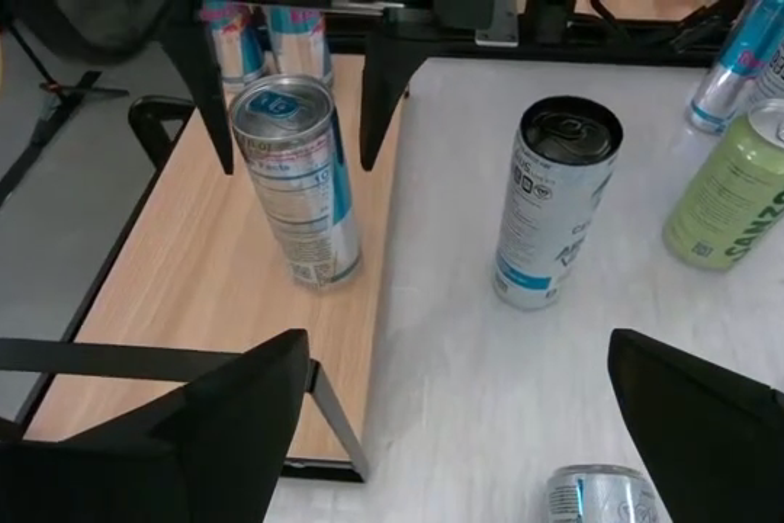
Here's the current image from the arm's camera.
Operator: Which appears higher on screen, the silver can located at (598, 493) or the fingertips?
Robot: the fingertips
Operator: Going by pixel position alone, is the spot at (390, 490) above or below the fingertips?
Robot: below
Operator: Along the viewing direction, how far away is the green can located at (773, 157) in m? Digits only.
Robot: 0.295
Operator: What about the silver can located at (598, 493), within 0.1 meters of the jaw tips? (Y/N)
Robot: N
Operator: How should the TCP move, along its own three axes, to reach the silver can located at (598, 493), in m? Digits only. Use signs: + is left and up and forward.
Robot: -0.086, -0.136, 0.089
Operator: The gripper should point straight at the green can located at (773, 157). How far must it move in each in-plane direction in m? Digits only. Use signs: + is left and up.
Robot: -0.220, 0.019
